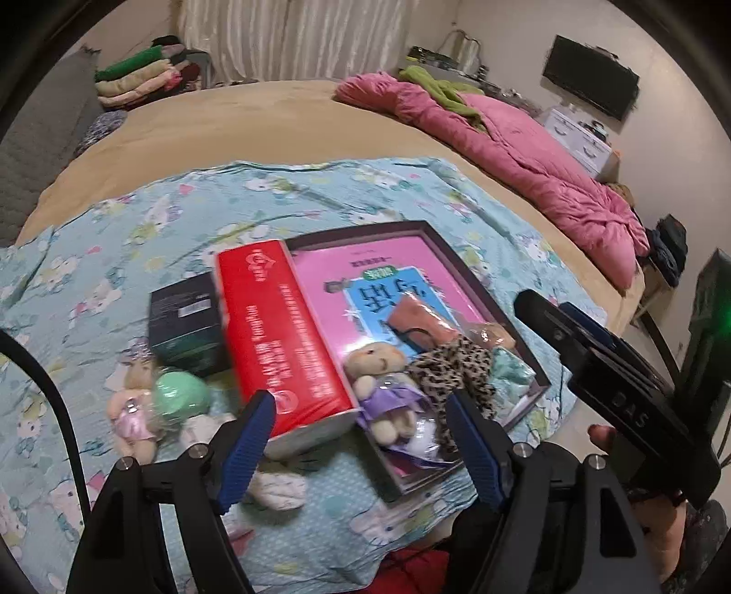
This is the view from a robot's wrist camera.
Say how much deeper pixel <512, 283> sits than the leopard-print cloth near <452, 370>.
Approx. 17.4 centimeters.
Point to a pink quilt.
<503, 151>
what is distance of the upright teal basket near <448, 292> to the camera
I don't see the upright teal basket anywhere in the frame.
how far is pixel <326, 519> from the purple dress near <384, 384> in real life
Approx. 13.0 centimeters.
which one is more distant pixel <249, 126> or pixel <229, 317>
Pixel <249, 126>.
